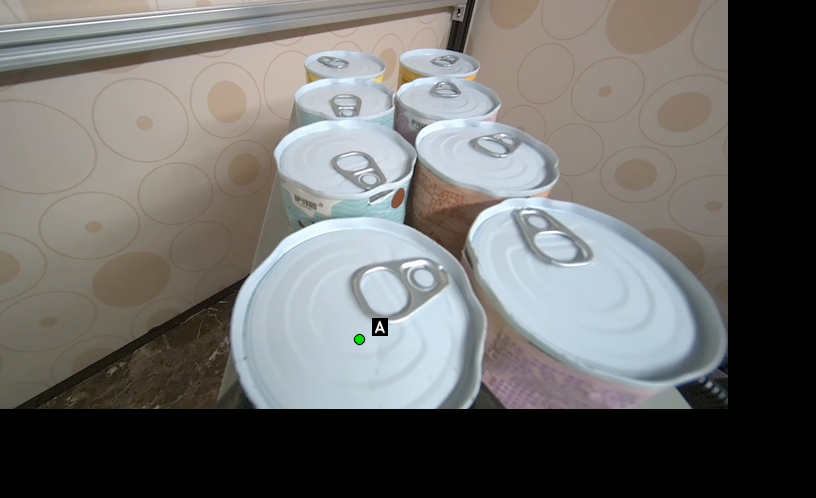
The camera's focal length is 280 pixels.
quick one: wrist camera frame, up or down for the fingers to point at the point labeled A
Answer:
up
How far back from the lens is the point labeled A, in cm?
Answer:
7.8 cm
